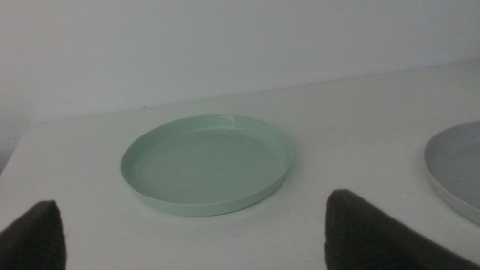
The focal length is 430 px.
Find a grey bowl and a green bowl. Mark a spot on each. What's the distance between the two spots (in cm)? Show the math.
Grey bowl: at (461, 168), depth ≈ 40.0 cm
Green bowl: at (209, 164), depth ≈ 46.6 cm
Difference in the image plane ≈ 22.9 cm
Depth difference = 46.6 - 40.0 = 6.6 cm
Straight-line distance = sqrt(difference in the image plane^2 + depth difference^2) = sqrt(22.9^2 + 6.6^2) = 23.8 cm
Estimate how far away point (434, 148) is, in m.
0.428
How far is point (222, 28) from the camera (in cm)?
58.8
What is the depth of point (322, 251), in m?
0.330
